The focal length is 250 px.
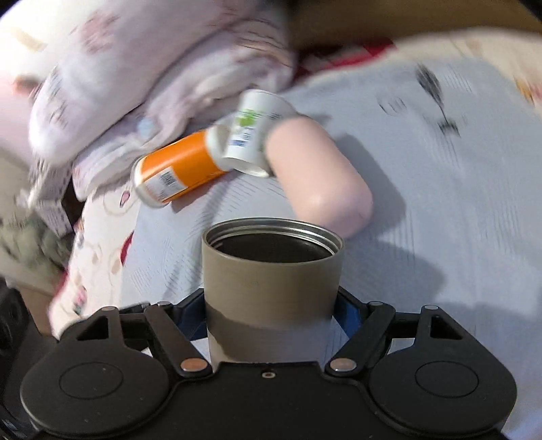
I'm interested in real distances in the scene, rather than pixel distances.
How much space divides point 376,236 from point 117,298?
17.34 inches

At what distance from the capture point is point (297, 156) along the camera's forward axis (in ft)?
0.65

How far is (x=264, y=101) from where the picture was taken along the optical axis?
0.782ft

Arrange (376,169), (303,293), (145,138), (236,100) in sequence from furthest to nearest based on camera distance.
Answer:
1. (145,138)
2. (236,100)
3. (376,169)
4. (303,293)

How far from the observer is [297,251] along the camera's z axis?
14.1 cm

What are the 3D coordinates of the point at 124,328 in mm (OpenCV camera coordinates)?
(-58, 36, 82)

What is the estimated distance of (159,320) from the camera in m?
0.08

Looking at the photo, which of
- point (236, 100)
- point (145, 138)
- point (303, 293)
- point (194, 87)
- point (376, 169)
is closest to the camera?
point (303, 293)

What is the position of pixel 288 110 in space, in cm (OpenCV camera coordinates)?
(1.8, -13.5, 24.7)

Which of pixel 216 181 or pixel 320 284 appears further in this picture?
pixel 216 181

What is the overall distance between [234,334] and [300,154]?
147 mm

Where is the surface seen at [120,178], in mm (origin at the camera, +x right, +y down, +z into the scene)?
(-374, -143, 534)

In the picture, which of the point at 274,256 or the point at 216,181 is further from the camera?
the point at 216,181

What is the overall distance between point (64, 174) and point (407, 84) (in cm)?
134.6

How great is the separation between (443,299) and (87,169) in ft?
2.21

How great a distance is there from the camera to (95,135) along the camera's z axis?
40.3cm

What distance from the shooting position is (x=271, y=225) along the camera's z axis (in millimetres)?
145

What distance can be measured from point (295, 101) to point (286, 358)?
1.016 ft

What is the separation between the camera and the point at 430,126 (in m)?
0.20

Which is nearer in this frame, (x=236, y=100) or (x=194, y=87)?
(x=194, y=87)

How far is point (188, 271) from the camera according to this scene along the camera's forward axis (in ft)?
0.94

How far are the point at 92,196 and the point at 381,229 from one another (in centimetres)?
76.9

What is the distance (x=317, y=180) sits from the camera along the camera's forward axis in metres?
0.18
